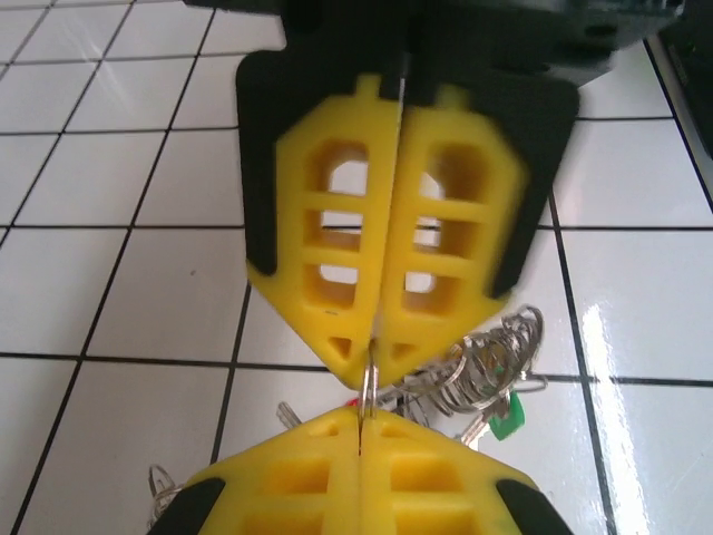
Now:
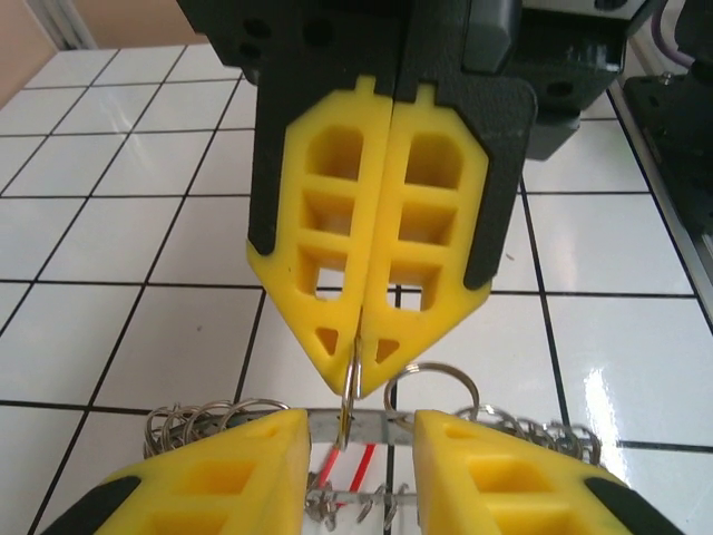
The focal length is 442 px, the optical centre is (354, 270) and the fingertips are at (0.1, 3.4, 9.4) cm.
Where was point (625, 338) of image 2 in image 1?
[641, 273]
